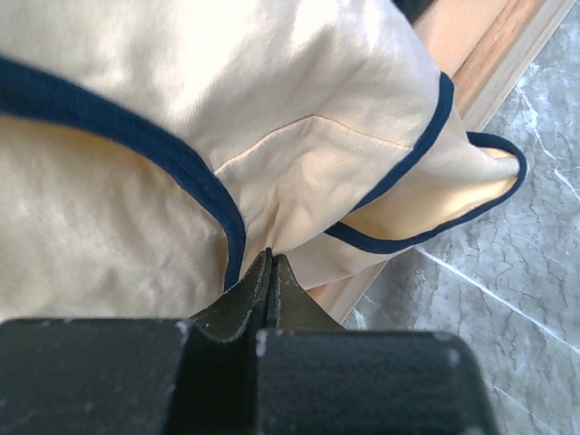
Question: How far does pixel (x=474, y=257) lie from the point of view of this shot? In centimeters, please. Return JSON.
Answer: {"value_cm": 21.2}

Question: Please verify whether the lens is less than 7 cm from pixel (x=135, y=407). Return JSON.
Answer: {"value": true}

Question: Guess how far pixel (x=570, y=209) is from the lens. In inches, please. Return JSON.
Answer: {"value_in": 7.8}

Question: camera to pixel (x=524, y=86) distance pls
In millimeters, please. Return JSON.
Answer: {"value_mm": 237}

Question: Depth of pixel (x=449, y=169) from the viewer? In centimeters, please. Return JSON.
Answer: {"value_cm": 14.3}

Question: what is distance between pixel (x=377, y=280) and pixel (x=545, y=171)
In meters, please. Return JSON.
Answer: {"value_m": 0.121}

